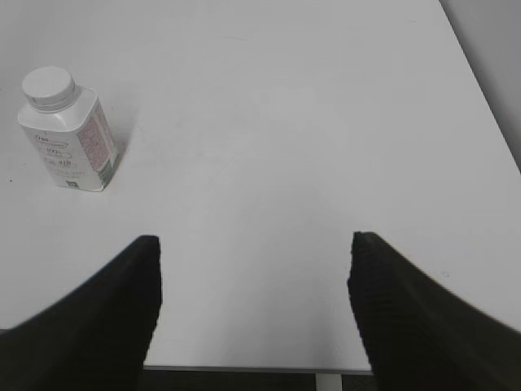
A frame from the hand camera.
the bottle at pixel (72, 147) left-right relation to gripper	Left
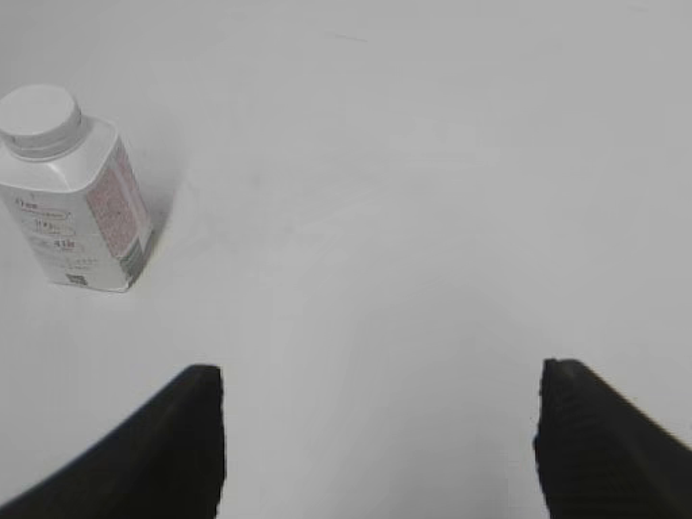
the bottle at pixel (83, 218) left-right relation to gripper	Left
